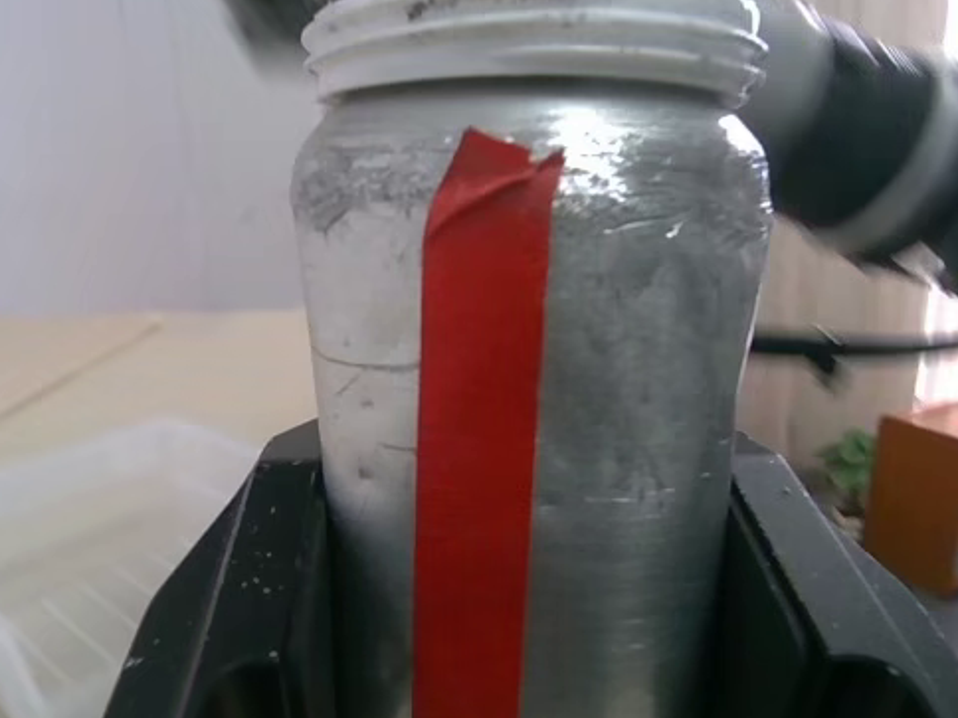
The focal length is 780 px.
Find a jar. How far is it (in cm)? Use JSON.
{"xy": [533, 416], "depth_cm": 5.9}
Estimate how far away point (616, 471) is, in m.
0.060
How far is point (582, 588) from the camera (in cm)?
6.3
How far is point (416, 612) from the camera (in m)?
0.064
